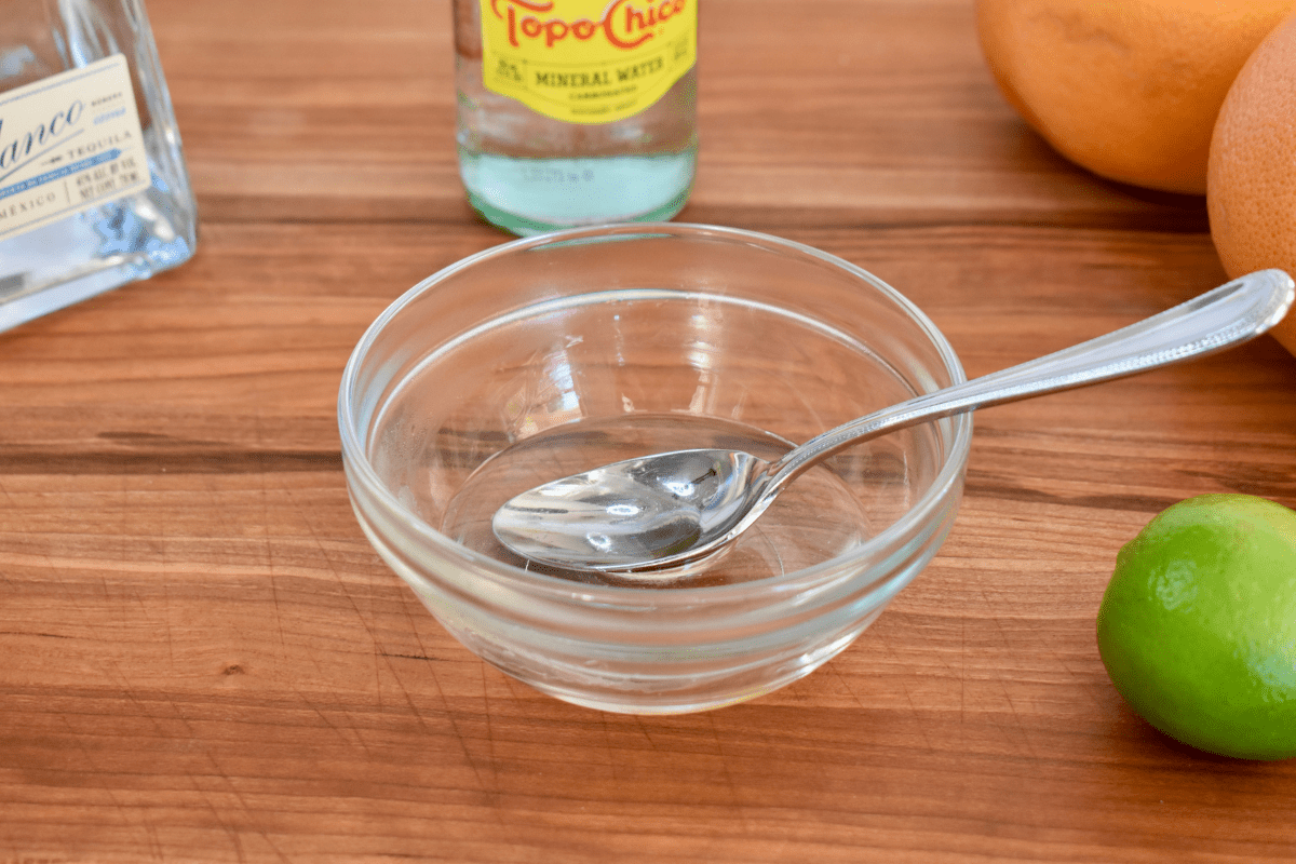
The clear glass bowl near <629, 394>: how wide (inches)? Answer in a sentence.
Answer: The clear glass bowl near <629, 394> measures 5.3 in across.
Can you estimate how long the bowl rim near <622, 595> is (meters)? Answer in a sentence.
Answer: The span of the bowl rim near <622, 595> along its longest direction is 0.115 m.
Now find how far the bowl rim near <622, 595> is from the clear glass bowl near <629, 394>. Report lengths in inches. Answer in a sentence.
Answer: The distance separating the clear glass bowl near <629, 394> and the bowl rim near <622, 595> is roughly 4.7 in.
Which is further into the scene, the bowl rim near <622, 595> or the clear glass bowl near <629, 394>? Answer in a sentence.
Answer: Comparing the clear glass bowl near <629, 394> and the bowl rim near <622, 595>, the more distant object is the clear glass bowl.
